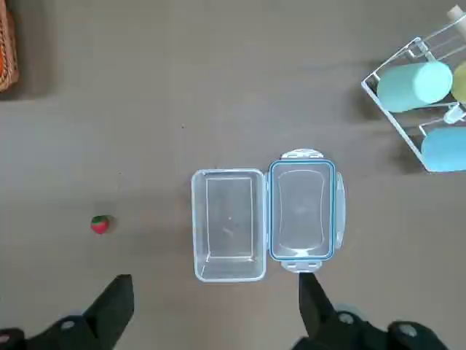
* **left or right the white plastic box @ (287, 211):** right
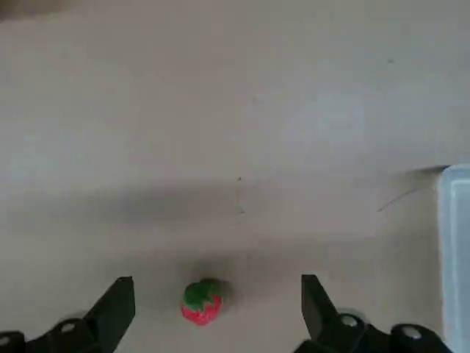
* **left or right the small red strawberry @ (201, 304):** left
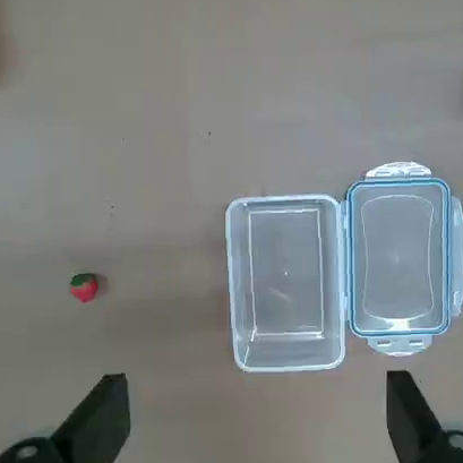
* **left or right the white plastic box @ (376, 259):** right
